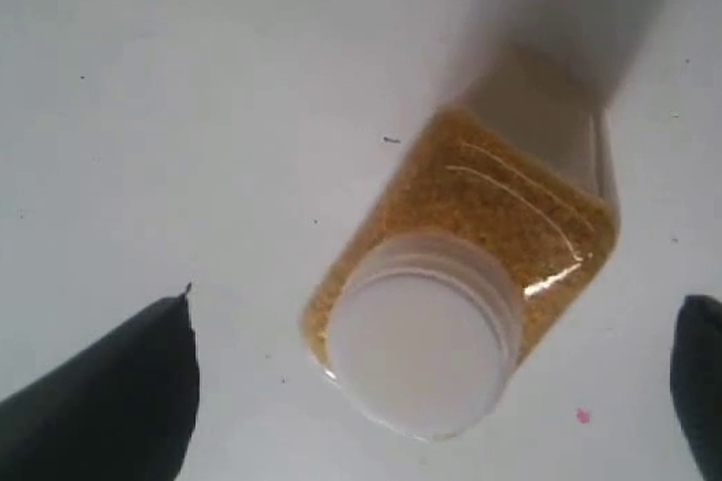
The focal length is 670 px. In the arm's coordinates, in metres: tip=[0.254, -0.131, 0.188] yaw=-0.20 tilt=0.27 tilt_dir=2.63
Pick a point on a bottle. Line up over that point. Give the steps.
Bottle: at (491, 227)
Going straight down, the gripper lands at: (460, 295)
Error right in the picture ≈ 0.002 m
Error up in the picture ≈ 0.009 m
Picture right, in the arm's axes = (cos(yaw), sin(yaw)) = (cos(-0.20), sin(-0.20)) = (0.980, -0.199)
Picture up, in the arm's axes = (-sin(yaw), cos(yaw)) = (0.199, 0.980)
Move = error right × picture right + error up × picture up = 0.002 × (0.980, -0.199) + 0.009 × (0.199, 0.980) = (0.004, 0.008) m
Target = tip + move = (0.254, -0.131) + (0.004, 0.008) = (0.258, -0.123) m
Distance to move = √(0.004² + 0.008²) = 0.009 m
Lined up before the move (within 0.02 m)? 0.009 < 0.02, so yes
